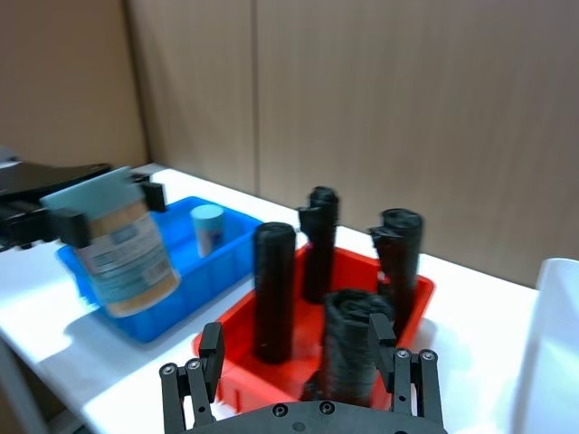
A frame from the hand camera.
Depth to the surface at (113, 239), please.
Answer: About 19.4 cm.
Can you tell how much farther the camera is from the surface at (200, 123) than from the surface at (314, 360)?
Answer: About 41.9 cm.
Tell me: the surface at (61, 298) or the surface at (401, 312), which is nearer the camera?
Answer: The surface at (401, 312).
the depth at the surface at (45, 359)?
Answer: About 39.7 cm.
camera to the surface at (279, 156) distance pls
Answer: About 72.7 cm.
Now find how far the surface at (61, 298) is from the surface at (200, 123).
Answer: About 48.2 cm.
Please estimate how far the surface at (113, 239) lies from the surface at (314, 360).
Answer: About 28.6 cm.
